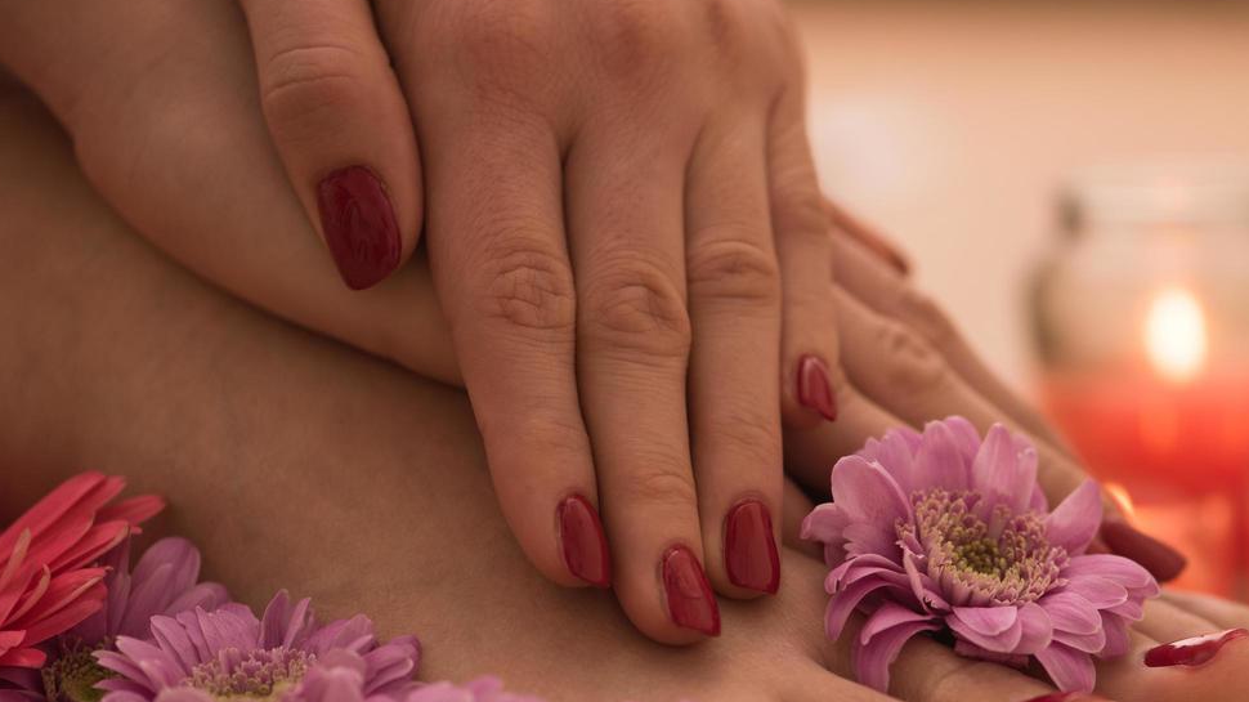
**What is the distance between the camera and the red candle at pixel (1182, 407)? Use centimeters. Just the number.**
80.7

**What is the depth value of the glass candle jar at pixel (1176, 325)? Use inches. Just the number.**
32.2

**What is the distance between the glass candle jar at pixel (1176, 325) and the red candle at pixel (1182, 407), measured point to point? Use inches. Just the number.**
1.0

